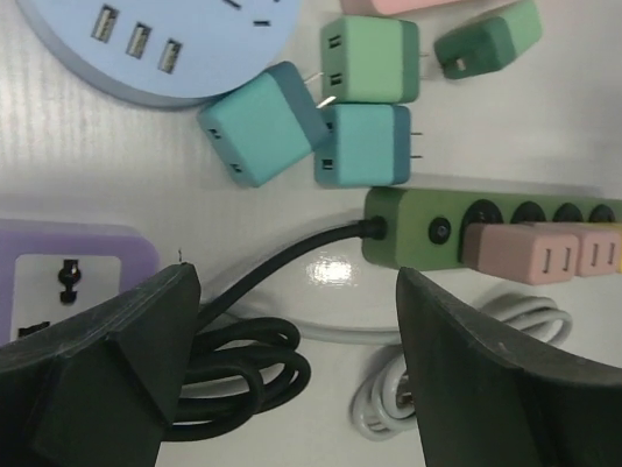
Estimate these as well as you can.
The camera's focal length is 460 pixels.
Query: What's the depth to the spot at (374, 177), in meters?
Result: 0.227
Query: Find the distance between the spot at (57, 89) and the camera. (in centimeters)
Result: 17.5
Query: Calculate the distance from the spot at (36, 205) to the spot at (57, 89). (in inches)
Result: 1.8
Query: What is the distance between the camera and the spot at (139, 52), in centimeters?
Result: 16.3
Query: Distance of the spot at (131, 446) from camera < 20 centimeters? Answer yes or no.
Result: Yes
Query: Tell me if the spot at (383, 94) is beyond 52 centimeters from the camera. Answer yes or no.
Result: No
